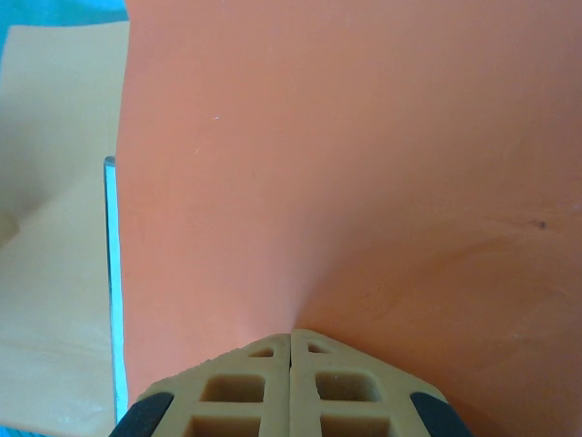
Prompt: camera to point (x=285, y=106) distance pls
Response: 9.6 cm.

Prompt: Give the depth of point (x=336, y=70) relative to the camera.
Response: 9.0 cm.

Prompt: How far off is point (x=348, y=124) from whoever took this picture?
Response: 9.0 cm.

